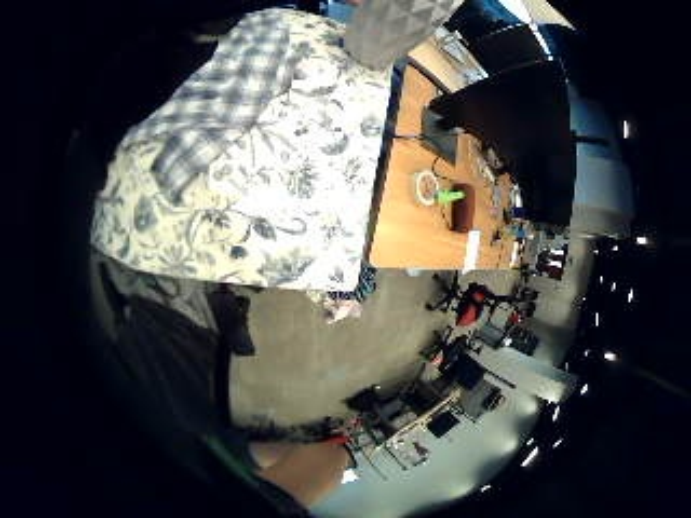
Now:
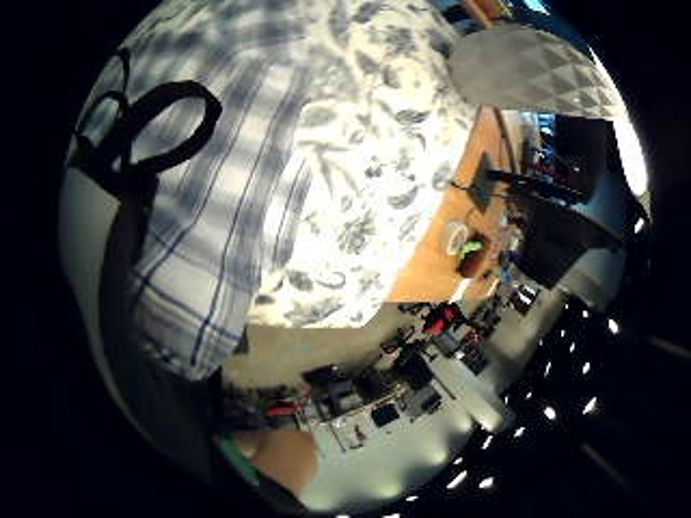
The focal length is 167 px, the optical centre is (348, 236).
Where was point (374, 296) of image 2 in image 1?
[347, 247]
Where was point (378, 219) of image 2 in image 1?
[318, 164]
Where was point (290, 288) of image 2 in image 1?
[256, 236]
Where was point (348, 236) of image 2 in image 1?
[296, 182]
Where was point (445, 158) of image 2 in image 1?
[368, 111]
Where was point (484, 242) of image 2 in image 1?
[466, 190]
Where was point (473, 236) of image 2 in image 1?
[452, 187]
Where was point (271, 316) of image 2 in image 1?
[246, 272]
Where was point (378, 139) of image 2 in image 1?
[299, 110]
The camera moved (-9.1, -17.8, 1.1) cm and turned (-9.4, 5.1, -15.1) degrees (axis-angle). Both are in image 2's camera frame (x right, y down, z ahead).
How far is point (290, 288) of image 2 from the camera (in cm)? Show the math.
In image 1: (256, 236)
Lens distortion: too large to triangulate
Depth by eye ≈ 25.4 cm
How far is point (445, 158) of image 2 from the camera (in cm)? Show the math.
In image 1: (368, 111)
Lens distortion: too large to triangulate
Depth by eye ≈ 28.7 cm
